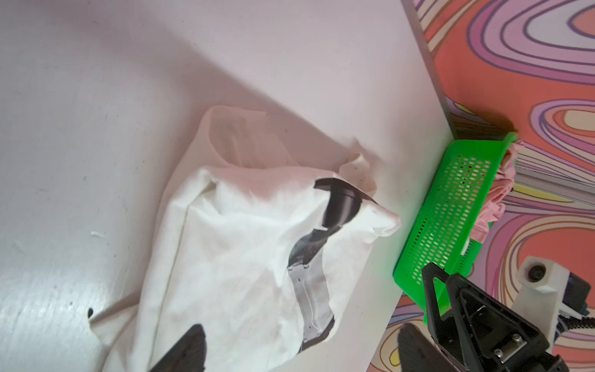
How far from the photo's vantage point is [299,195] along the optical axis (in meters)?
0.191

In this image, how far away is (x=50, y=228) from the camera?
0.133m

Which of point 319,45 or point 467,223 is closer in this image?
point 319,45

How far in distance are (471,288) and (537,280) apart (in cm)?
8.8

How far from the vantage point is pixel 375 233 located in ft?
1.033

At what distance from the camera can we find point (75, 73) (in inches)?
4.81

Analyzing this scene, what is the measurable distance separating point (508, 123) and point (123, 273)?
60.9cm

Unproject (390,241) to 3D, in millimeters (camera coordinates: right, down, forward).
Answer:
(174, 96, 472)

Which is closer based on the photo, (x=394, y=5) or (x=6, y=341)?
(x=6, y=341)

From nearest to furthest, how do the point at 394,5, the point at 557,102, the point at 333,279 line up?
the point at 394,5 → the point at 333,279 → the point at 557,102

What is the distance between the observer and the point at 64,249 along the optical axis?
13.9 cm

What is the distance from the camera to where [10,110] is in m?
0.112

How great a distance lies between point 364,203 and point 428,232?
1.026 feet

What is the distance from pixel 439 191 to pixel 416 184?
0.223 ft

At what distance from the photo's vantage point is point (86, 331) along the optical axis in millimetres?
160

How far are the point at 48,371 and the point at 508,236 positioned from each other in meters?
0.805

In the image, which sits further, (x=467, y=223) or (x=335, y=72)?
(x=467, y=223)

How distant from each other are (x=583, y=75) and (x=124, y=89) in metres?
0.485

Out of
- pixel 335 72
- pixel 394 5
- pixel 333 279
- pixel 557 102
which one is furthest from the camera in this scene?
pixel 557 102

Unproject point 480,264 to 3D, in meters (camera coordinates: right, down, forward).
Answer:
(0.460, 0.184, 0.631)

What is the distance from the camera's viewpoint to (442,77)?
42.2cm

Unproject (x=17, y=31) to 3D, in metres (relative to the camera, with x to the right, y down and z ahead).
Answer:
(-0.112, -0.058, 0.107)

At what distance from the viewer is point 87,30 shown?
12.1 cm
